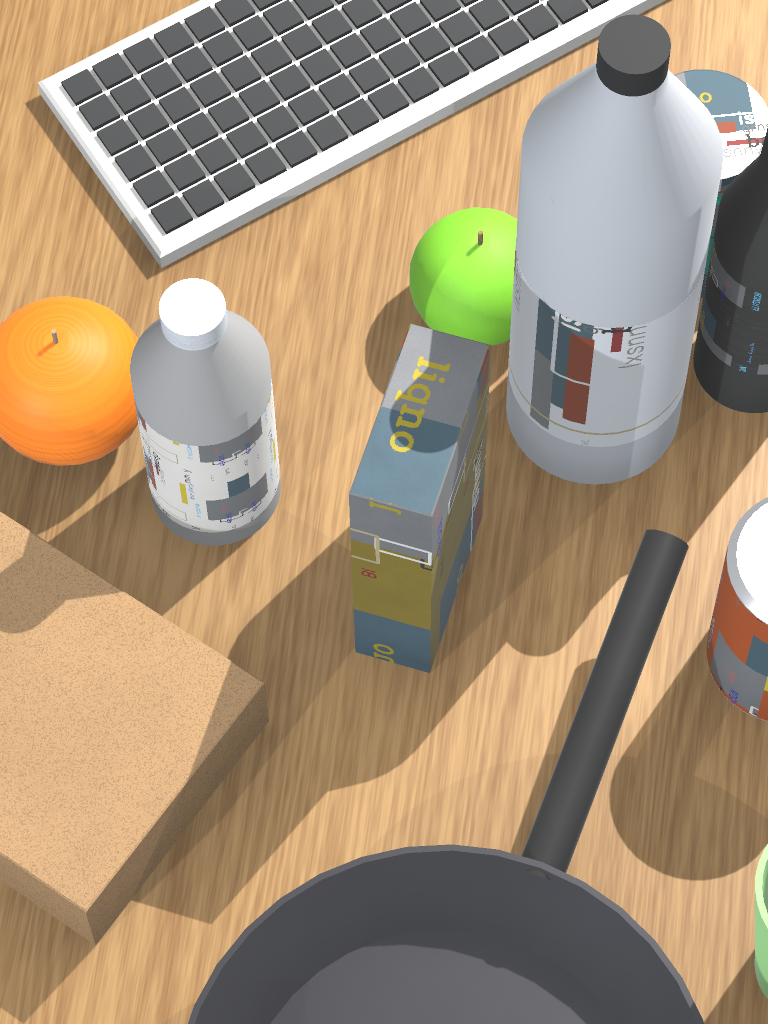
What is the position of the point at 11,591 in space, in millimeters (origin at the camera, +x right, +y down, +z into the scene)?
(-177, 38, 1387)

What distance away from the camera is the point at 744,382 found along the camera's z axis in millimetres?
1455

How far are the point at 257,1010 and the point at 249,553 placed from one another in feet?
0.783

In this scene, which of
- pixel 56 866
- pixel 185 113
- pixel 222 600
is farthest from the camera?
pixel 185 113

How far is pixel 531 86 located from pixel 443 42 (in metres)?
0.053

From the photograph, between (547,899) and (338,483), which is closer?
(547,899)

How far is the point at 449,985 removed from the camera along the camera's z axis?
4.408ft

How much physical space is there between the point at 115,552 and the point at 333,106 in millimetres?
276

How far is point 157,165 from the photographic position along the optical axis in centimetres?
153.5

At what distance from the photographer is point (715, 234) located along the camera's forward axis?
138.6 cm

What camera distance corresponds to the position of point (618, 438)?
55.98 inches

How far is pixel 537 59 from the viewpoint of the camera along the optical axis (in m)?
1.567

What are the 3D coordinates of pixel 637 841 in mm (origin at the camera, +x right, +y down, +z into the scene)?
(119, 155, 1379)

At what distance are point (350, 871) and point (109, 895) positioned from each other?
11.1 cm

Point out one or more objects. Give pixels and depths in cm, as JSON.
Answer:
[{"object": "bottle", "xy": [610, 259], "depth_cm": 127.4}]

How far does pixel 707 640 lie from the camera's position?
141.7 centimetres

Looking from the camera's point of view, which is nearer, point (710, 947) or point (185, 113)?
point (710, 947)

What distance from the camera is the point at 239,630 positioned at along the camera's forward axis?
1429 millimetres
